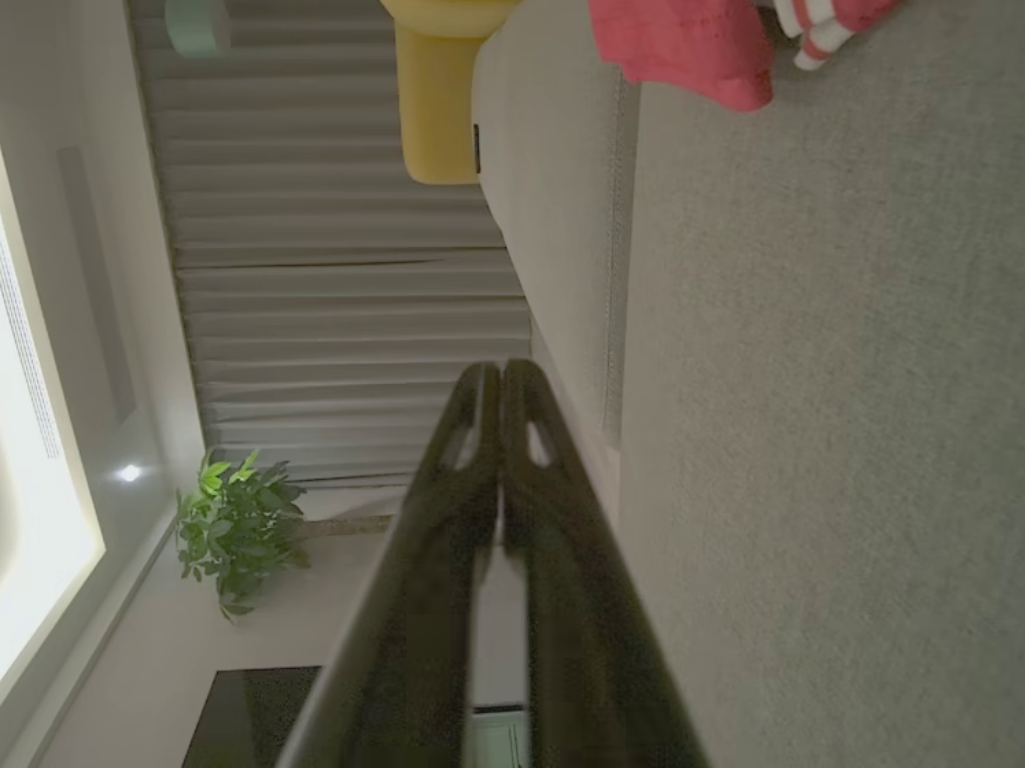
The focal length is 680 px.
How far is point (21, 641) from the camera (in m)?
2.85
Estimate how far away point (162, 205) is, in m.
3.77
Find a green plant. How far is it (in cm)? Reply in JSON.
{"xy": [240, 516], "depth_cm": 348.3}
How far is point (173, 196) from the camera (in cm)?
379.8
